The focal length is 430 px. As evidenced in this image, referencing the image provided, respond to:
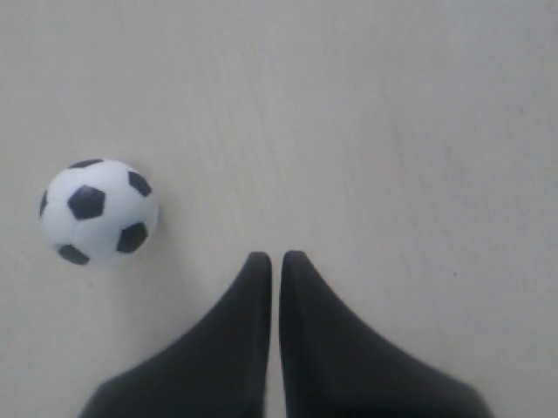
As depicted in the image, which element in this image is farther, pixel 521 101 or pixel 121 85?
pixel 121 85

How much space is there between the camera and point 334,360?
6.4cm

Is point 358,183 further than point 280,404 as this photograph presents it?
No

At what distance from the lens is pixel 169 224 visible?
0.527ft

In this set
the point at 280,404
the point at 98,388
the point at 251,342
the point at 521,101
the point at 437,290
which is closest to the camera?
the point at 251,342

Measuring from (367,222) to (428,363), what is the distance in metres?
0.056

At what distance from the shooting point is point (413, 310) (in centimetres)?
14.8

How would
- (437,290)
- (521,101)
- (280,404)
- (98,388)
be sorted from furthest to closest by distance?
1. (98,388)
2. (280,404)
3. (437,290)
4. (521,101)

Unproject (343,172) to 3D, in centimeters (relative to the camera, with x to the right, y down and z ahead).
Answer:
(2.2, -0.6, 14.1)

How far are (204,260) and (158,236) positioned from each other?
0.79 inches

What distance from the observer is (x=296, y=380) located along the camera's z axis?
7.8cm

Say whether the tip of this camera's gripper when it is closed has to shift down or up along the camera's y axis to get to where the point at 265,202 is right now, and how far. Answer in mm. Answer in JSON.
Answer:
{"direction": "up", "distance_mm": 27}

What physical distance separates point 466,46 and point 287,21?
0.053 m

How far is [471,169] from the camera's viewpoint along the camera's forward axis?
0.131 m

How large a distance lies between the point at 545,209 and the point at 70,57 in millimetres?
163

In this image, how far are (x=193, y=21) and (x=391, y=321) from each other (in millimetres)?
121

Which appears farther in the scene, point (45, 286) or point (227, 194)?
point (45, 286)

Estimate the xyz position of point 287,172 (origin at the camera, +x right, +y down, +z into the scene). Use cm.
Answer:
(0.3, -0.6, 14.5)

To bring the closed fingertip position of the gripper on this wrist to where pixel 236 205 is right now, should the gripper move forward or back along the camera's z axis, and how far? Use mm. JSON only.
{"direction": "forward", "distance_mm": 33}

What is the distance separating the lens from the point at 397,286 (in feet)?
0.481

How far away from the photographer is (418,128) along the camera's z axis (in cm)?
13.2

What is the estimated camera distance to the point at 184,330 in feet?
0.563

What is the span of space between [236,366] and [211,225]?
9.8 centimetres

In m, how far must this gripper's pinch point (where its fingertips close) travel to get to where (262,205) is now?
0.041

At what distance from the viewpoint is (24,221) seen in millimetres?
175

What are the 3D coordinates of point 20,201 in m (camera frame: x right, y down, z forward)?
(-0.103, 0.005, 0.173)

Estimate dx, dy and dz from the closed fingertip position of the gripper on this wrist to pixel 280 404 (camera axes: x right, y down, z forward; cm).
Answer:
(-0.1, 5.3, 5.0)
